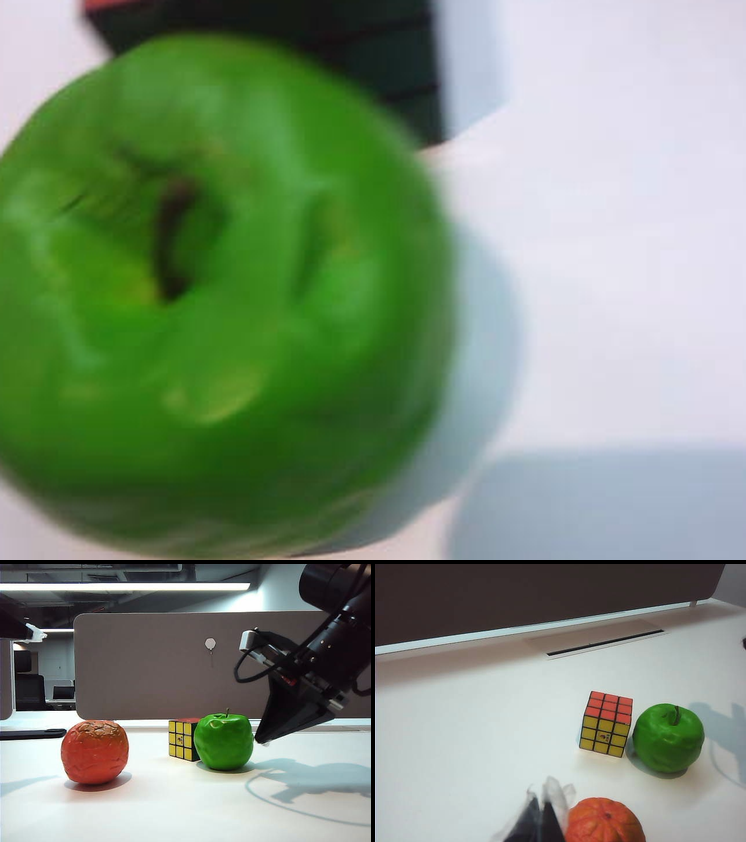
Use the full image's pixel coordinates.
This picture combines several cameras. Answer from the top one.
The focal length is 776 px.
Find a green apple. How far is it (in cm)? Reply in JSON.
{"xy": [197, 291], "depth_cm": 9.9}
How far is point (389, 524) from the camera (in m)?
0.154
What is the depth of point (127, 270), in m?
0.108
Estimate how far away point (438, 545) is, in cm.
15.1
